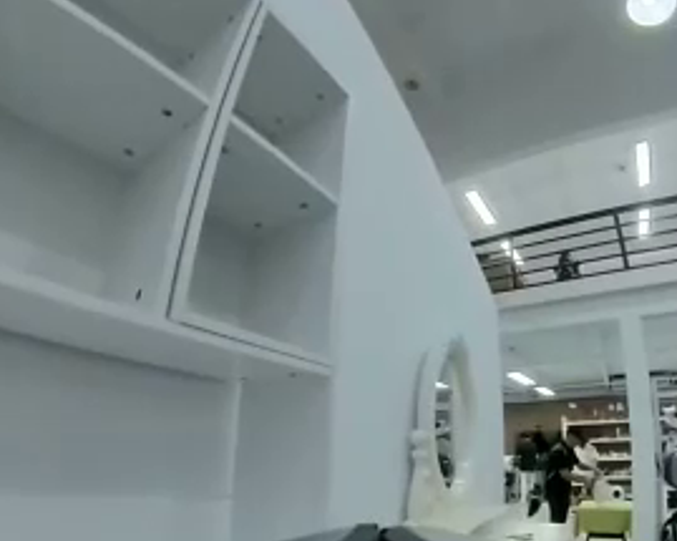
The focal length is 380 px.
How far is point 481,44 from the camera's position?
4459 mm

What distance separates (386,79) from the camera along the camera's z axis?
1.732 metres

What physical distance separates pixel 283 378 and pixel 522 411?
6.084 meters

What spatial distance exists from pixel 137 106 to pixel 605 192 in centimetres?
589.1

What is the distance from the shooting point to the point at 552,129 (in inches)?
174.21

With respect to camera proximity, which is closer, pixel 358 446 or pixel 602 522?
pixel 358 446

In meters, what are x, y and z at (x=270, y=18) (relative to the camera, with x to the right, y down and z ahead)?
(-0.137, -0.491, 0.702)

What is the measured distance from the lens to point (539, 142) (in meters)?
4.502

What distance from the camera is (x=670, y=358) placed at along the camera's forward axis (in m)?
3.589

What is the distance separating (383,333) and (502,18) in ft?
15.665

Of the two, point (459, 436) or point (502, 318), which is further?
point (502, 318)

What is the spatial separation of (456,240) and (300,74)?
4.749 feet

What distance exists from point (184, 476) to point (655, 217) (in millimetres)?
4903

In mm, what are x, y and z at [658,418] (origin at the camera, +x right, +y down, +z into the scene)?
(3165, 1355, 2811)

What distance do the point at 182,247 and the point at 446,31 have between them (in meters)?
5.211

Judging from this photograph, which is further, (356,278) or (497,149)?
(497,149)

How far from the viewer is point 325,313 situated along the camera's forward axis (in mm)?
632

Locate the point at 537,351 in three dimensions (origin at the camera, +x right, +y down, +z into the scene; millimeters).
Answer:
(2587, 988, 4473)

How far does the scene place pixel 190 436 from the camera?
0.636 m

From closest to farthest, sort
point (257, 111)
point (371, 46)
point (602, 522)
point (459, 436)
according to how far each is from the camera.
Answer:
point (257, 111) < point (459, 436) < point (371, 46) < point (602, 522)

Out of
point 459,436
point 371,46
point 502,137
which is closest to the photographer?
point 459,436

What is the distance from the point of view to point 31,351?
1.575 feet

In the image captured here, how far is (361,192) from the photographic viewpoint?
1.269m
